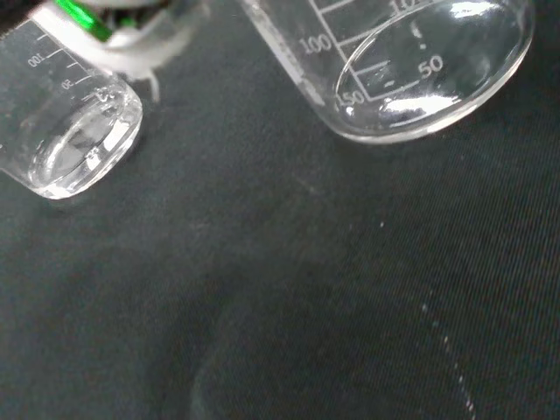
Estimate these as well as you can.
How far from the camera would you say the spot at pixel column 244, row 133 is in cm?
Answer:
19.0cm.
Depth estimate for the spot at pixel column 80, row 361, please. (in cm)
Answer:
16.2cm.
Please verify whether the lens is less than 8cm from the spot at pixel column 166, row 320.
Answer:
No.
